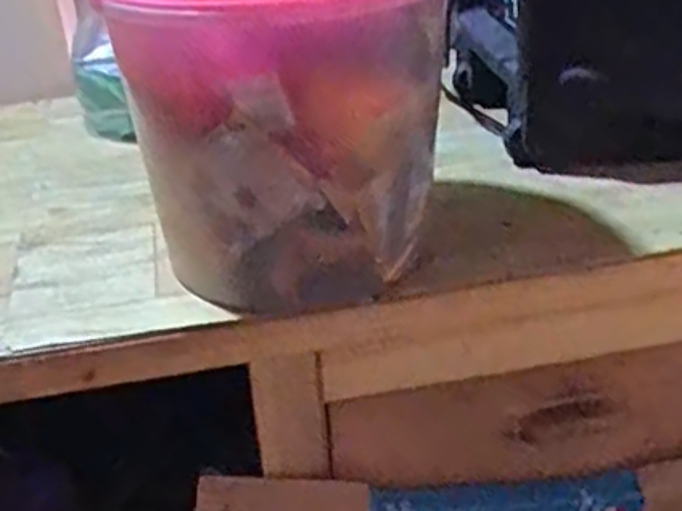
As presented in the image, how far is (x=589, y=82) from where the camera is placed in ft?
2.754

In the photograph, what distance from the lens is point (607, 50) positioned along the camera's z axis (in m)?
0.823

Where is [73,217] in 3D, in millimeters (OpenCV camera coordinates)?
(-246, -35, 851)

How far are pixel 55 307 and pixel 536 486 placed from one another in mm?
423

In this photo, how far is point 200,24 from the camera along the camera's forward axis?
23.80 inches

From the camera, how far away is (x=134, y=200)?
0.879m

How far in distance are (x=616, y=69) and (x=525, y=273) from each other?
9.49 inches

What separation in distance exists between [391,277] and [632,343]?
0.219 meters

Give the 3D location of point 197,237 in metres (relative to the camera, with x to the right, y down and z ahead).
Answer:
(-0.103, -0.013, 0.664)

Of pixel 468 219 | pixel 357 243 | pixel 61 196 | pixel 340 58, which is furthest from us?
pixel 61 196

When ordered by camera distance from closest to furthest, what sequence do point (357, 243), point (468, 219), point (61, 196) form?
point (357, 243) → point (468, 219) → point (61, 196)

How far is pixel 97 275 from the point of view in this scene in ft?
2.490

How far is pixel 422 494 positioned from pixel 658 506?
22.4 centimetres

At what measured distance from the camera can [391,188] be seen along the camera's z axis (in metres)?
0.672

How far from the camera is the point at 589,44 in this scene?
82.4 cm

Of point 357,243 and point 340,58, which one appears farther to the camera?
point 357,243

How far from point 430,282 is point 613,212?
20.5 centimetres

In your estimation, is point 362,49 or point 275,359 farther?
point 275,359

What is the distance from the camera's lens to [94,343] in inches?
26.51

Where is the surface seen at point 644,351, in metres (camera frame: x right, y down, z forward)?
(0.251, 0.079, 0.770)

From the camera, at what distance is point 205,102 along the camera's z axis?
0.650 m

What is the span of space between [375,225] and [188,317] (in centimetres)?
15.3

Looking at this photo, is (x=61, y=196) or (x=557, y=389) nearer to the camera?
(x=557, y=389)
